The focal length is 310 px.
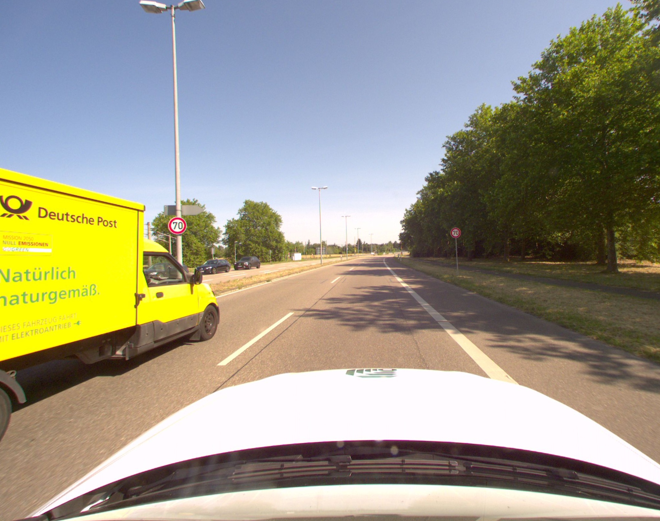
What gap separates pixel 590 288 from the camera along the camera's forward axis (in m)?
11.4

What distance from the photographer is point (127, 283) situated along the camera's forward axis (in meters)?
4.98

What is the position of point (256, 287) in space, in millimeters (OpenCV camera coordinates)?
(-3294, 1238, 15225)

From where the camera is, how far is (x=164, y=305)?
15.7ft

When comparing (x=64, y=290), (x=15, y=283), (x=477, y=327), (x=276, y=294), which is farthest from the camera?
(x=276, y=294)

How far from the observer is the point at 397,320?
6938 millimetres

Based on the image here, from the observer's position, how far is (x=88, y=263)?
349 cm

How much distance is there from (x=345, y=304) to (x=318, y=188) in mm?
34131

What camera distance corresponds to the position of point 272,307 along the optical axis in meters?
9.37

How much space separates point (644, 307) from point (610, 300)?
1272mm

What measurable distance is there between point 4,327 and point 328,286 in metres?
12.1

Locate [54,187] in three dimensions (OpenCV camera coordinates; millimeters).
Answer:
(-2467, -660, 3149)

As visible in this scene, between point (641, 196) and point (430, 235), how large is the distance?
33319 mm

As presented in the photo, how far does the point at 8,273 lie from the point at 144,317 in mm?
1708

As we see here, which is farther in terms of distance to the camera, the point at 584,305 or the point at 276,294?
the point at 276,294

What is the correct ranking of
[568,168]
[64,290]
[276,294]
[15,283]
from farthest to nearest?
[568,168] → [276,294] → [64,290] → [15,283]

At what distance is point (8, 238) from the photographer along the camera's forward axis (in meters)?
2.83

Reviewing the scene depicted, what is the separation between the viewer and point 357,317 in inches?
297

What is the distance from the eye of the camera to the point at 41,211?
306cm

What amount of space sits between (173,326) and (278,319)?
292cm

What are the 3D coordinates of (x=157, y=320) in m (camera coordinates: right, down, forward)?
(-2.31, 0.80, 4.63)

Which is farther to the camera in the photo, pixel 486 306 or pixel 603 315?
pixel 486 306

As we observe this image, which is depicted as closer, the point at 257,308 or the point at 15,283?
the point at 15,283
